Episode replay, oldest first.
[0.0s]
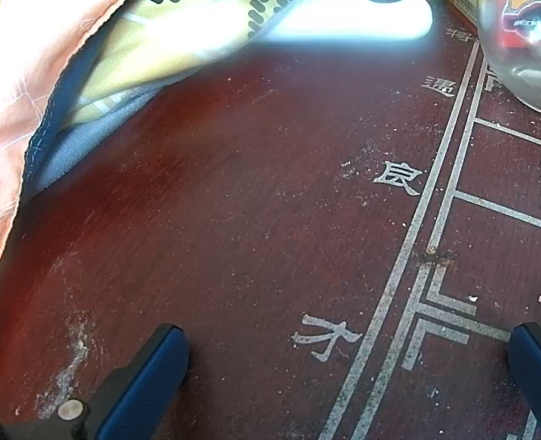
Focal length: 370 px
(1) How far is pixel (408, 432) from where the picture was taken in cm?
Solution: 8.9cm
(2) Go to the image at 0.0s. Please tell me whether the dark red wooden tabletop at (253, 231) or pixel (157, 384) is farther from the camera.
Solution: The dark red wooden tabletop at (253, 231)
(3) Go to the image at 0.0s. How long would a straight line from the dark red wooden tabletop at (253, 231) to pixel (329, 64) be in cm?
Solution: 11.5cm
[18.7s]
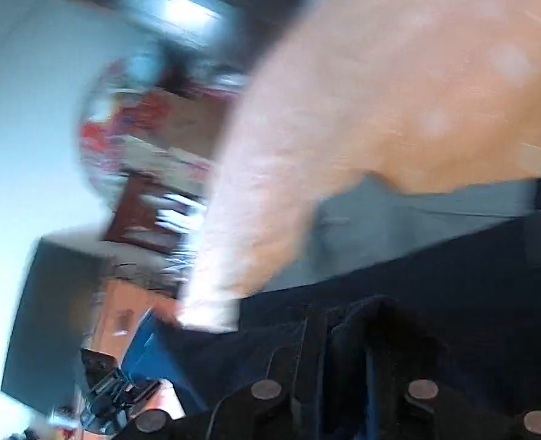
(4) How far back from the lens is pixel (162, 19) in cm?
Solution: 247.9cm
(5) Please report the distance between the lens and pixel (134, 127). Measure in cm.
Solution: 188.6cm
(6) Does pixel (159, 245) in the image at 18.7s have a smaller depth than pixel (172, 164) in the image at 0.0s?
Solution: Nope
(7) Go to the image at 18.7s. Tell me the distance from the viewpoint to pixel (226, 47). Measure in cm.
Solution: 249.6cm
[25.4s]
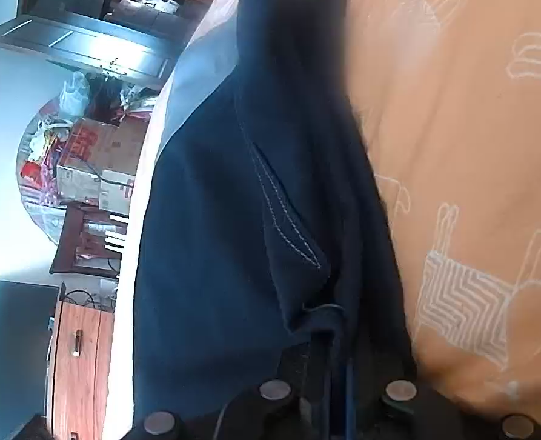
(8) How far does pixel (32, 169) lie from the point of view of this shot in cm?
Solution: 197.0cm
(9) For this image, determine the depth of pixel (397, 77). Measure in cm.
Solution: 11.5cm
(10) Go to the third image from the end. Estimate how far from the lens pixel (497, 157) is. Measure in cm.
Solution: 14.2cm
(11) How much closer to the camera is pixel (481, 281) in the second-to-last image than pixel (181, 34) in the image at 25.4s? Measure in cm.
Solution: 251.5cm
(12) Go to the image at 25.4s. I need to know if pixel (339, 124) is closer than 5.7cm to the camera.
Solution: Nope
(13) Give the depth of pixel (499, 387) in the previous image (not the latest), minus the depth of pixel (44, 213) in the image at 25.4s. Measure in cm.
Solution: -179.8cm
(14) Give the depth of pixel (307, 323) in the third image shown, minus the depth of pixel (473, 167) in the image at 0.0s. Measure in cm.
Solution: -3.2cm
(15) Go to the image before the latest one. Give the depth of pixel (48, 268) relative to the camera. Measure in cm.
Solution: 174.9cm
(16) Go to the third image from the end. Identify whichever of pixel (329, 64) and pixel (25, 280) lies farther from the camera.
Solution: Pixel (329, 64)
